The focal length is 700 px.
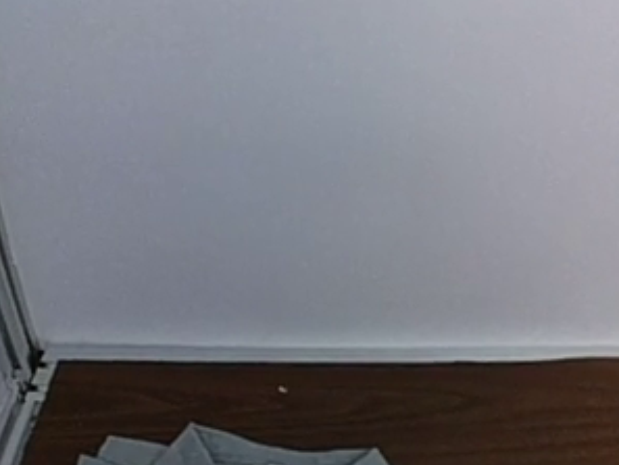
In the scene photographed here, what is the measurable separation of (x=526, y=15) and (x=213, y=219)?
0.280 meters

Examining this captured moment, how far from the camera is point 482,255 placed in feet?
1.821

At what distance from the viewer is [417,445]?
496 mm

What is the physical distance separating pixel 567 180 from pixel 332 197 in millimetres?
184

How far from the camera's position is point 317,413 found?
52.8 cm

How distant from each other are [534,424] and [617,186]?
0.662ft

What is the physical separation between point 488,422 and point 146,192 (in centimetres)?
32.1

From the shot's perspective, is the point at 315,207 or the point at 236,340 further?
the point at 236,340

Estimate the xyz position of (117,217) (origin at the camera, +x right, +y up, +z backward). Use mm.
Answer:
(-155, 13, -556)

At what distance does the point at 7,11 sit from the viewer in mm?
476

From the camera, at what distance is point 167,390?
1.823 ft

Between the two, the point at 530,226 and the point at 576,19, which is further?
the point at 530,226

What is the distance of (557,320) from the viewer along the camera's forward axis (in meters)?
0.584

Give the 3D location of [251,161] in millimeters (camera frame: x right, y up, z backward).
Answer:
(-44, 53, -526)

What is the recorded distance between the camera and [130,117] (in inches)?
20.21

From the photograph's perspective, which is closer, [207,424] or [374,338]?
[207,424]

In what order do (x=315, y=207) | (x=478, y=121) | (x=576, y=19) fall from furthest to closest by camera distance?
(x=315, y=207)
(x=478, y=121)
(x=576, y=19)

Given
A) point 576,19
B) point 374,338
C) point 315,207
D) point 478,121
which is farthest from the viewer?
point 374,338

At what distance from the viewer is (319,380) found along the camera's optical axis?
1.842ft

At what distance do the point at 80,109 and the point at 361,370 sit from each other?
30.5 centimetres

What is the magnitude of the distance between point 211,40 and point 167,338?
0.265 meters

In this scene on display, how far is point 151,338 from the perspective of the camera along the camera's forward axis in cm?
61.2

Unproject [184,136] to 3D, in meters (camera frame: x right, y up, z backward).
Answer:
(-0.095, 0.072, -0.519)
